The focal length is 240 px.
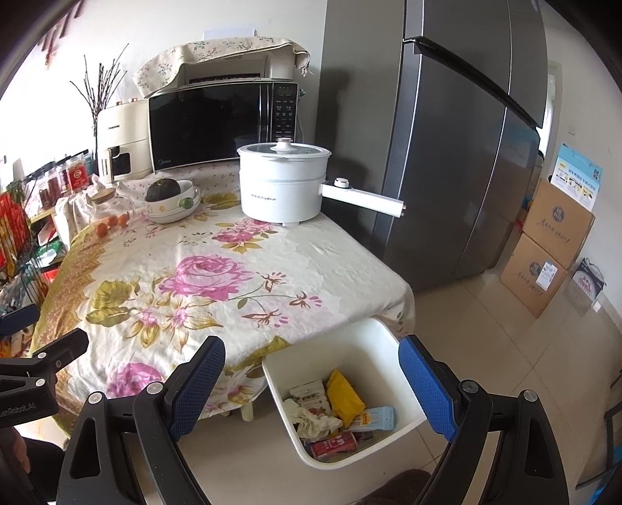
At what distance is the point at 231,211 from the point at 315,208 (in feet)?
0.768

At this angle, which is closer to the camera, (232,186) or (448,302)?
(232,186)

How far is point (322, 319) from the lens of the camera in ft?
1.150

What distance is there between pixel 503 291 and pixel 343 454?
1.097 m

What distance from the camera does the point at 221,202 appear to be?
0.671 m

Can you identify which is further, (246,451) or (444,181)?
(444,181)

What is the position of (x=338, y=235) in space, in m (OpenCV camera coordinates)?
(0.061, -0.090, 0.560)

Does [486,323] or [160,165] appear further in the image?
[486,323]

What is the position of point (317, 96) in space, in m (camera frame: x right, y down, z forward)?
(0.018, -0.723, 0.780)

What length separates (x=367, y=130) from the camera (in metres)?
0.582

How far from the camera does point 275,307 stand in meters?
0.362

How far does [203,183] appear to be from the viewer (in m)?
0.676

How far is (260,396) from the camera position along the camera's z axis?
0.532m

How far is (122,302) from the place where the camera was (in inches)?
13.05

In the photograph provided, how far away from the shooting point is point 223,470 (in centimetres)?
37.0

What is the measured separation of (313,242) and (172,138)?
0.519 m

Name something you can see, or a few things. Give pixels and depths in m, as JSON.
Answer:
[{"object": "tall steel refrigerator", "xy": [459, 155], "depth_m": 0.511}, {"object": "bin", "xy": [389, 342], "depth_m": 0.394}, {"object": "tiled floor", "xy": [505, 342], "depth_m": 0.683}]

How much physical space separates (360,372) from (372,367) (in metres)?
0.052
